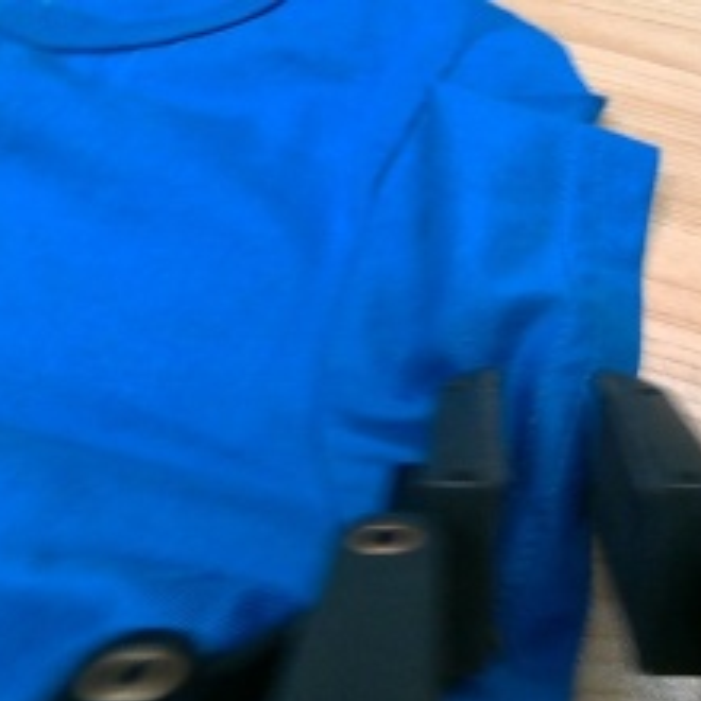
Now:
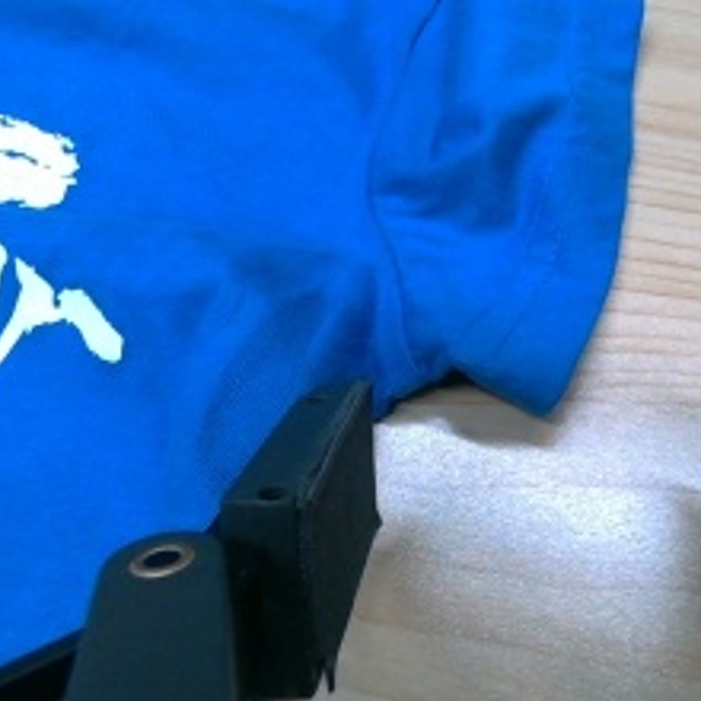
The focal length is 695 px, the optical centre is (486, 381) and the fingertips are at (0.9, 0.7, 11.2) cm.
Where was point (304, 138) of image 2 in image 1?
[227, 313]
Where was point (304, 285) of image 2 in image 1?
[204, 556]
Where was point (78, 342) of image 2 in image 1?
out of view
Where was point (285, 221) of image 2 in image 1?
[190, 439]
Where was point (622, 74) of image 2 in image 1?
[630, 254]
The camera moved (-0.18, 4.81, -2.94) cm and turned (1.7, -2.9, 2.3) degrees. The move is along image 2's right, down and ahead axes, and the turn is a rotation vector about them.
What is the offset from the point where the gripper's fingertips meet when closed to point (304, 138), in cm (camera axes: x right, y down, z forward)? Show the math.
Match in image 1: (227, 313)
Lens distortion: small
With the camera's turn undone = (227, 313) rotated by (-1.7, 2.9, -2.3) degrees = (265, 344)
Parallax in y = 344 - 138 = 206 px
Pixels from centre = 344 - 381 = -37 px
Depth = (focal length * move down - pixels from centre * move ahead) / parallax = (695 * 4.81 - (-37) * (-2.94)) / 206 = (3342.95 - 108.78) / 206 = 3234.17 / 206 = 15.7 cm
Right of the camera = (x - centre x) * depth / focal length = (304 - 486) * 15.7 / 695 = -4.1 cm
Down from the camera = (y - centre y) * depth / focal length = (138 - 381) * 15.7 / 695 = -5.5 cm
Offset = (right, down, depth) - fingertips = (-4.1, -5.5, 15.7) - (0.9, 0.7, 11.2) = (-5.0, -6.2, 4.5) cm
Would closing now pinch that exact spot? no
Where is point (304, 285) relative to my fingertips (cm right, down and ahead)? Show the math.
Match in image 1: (204, 556)
Lens distortion: small
With the camera's turn undone = (204, 556) rotated by (-1.7, 2.9, -2.3) degrees = (250, 585)
Parallax in y = 585 - 285 = 300 px
Pixels from centre = 585 - 381 = 204 px
Depth = (focal length * move down - pixels from centre * move ahead) / parallax = (695 * 4.81 - 204 * (-2.94)) / 300 = (3342.95 - (-599.76)) / 300 = 3942.71 / 300 = 13.1 cm
Right of the camera = (x - centre x) * depth / focal length = (304 - 486) * 13.1 / 695 = -3.4 cm
Down from the camera = (y - centre y) * depth / focal length = (285 - 381) * 13.1 / 695 = -1.8 cm
Offset = (right, down, depth) - fingertips = (-3.4, -1.8, 13.1) - (0.9, 0.7, 11.2) = (-4.3, -2.5, 1.9) cm
Would closing now pinch that exact spot? no
